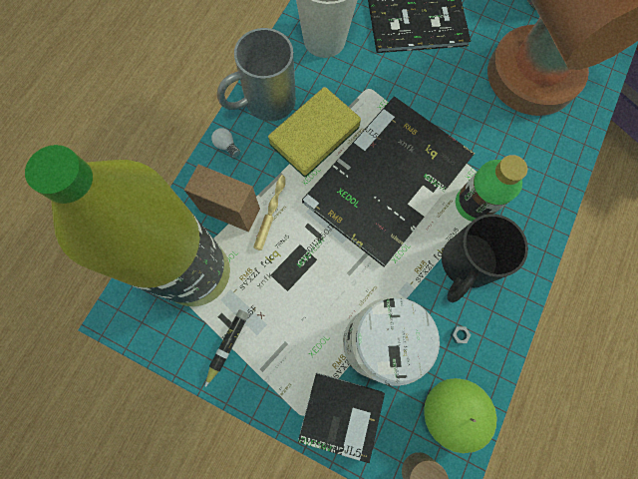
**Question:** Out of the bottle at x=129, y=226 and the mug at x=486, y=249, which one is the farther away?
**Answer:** The mug

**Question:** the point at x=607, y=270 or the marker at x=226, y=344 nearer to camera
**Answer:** The marker at x=226, y=344

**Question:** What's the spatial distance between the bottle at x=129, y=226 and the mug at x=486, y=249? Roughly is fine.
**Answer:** 44 centimetres

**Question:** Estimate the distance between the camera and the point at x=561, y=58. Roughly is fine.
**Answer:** 53 centimetres

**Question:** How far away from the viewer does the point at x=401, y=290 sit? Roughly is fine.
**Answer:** 54 centimetres

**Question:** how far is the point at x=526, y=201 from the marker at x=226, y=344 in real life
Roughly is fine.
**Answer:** 44 centimetres

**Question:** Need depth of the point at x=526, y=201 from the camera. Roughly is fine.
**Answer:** 57 centimetres

